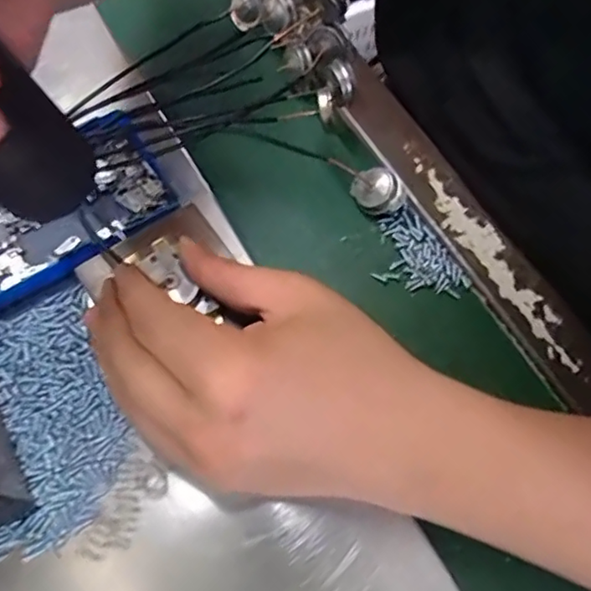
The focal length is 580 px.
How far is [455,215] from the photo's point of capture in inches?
13.12

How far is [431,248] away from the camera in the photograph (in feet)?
1.068

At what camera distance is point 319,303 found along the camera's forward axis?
22.2 cm

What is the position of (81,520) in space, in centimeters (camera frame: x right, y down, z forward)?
(-9.0, 9.5, 24.6)

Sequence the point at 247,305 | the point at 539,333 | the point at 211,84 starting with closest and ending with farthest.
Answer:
the point at 247,305 → the point at 539,333 → the point at 211,84

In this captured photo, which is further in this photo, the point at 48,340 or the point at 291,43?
the point at 291,43

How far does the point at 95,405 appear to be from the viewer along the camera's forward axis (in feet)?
0.862

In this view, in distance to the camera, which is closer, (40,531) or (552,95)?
(40,531)

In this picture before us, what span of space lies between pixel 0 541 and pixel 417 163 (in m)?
0.287

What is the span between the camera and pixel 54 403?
0.261 metres

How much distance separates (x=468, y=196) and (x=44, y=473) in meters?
0.267

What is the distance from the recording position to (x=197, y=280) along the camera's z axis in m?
0.243

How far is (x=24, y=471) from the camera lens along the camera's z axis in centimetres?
25.0

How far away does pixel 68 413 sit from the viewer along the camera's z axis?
26.0 centimetres

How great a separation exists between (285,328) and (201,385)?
4.0 cm

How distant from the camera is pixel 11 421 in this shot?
0.257m

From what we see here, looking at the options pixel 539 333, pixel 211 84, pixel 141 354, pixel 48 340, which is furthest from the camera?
pixel 211 84

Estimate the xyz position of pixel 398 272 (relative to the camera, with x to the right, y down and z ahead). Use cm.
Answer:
(5.8, -1.3, 31.9)

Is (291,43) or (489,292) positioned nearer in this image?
(489,292)

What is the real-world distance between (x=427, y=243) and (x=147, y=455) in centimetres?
18.7

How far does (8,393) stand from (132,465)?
6.5cm

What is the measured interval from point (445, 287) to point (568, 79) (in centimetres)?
16.4

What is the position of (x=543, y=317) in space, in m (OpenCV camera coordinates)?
(0.134, 0.012, 0.309)
